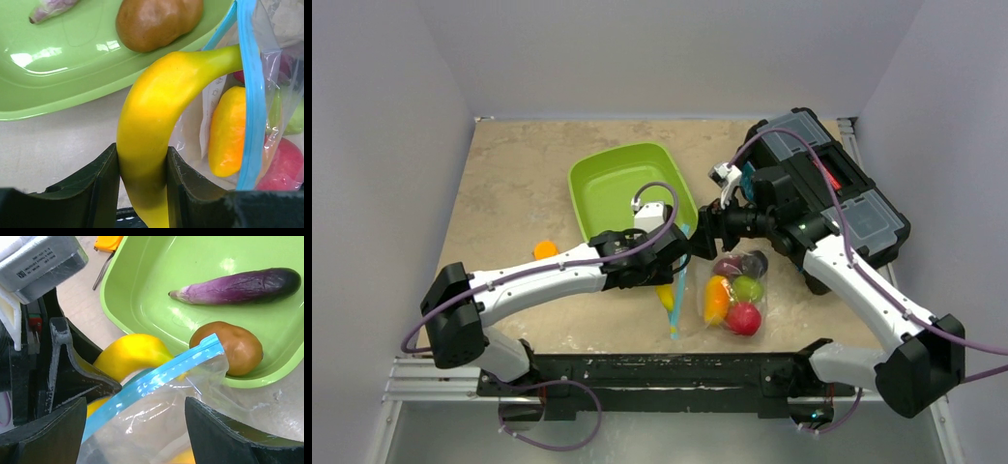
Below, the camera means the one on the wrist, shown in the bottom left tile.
Sideways adjustment for the purple eggplant at 236,286?
=> right: 0.132 metres
How far in the gripper's pointing direction does the purple eggplant at 236,286 lie beyond the fingertips?
=> 0.180 metres
